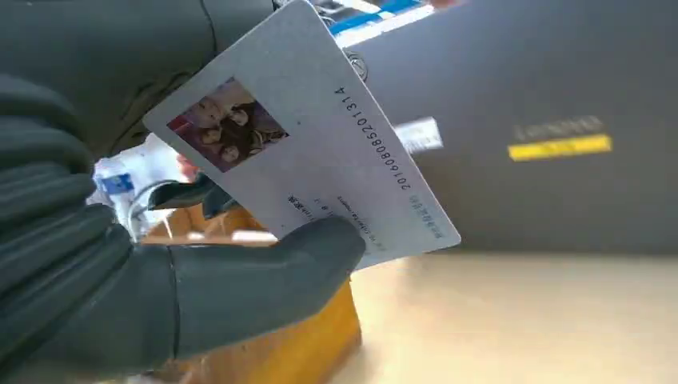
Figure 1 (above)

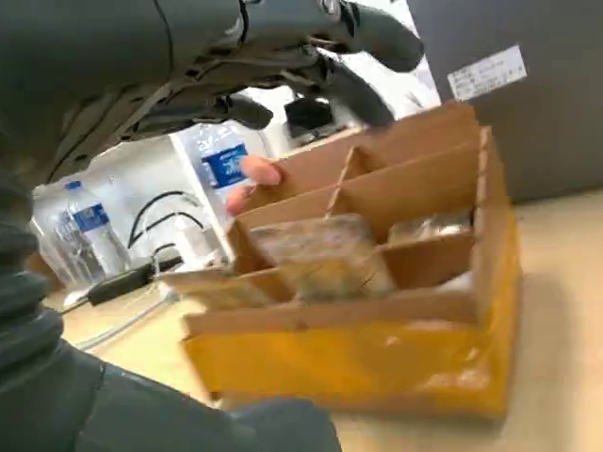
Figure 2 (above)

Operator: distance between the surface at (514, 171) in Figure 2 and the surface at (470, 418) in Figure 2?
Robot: 29 centimeters
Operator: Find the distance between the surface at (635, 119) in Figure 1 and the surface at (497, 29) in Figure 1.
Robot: 13 centimeters
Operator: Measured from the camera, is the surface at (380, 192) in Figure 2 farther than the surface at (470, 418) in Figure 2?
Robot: yes
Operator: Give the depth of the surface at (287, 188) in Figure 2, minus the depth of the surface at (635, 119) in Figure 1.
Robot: 12 centimeters
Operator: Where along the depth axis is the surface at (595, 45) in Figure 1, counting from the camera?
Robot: 25 centimeters
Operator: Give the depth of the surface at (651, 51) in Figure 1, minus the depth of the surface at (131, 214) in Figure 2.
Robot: -69 centimeters
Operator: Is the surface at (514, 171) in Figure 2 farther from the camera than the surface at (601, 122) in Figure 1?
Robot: yes
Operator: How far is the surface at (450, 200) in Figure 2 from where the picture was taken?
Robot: 29 centimeters
